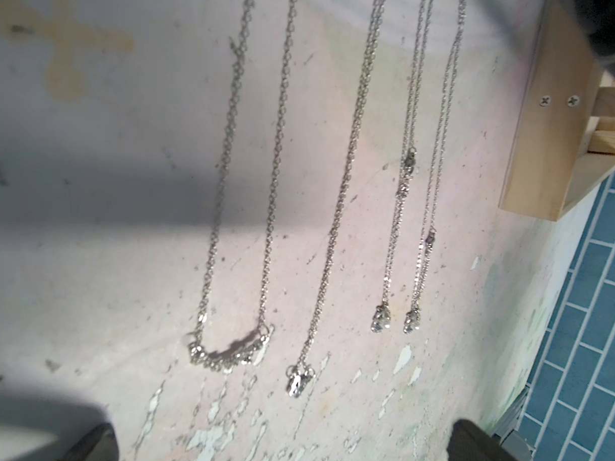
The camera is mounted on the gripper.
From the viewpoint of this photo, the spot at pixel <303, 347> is 14.9 centimeters away.
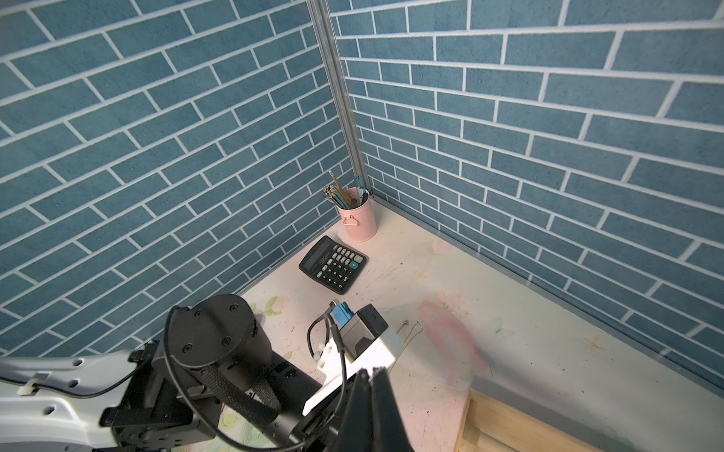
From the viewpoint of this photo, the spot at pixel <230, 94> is 54.6 centimeters away.
